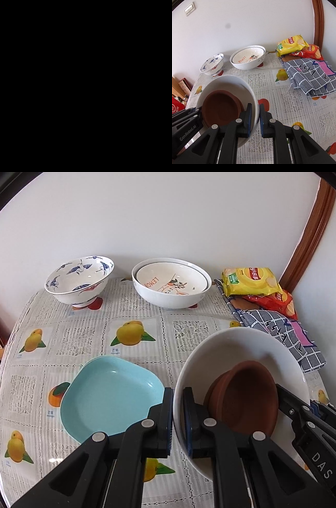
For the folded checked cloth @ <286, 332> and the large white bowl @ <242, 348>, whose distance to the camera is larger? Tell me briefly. the folded checked cloth
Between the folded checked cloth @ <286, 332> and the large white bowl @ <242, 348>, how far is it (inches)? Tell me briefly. Estimated: 13.7 inches.
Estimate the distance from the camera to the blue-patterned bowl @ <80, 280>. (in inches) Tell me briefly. Roughly 15.0 inches.
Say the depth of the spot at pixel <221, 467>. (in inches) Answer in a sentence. It's roughly 1.7 inches from the lens.
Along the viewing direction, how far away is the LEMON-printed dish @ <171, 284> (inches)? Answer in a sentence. I'd say 16.9 inches.
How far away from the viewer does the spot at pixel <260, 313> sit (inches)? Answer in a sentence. The camera is 14.3 inches from the spot at pixel <260, 313>.
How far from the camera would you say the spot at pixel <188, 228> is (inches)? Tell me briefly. Depth: 14.9 inches.
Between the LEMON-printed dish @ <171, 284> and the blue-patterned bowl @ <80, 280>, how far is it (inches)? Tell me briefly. About 10.3 inches, straight-line.
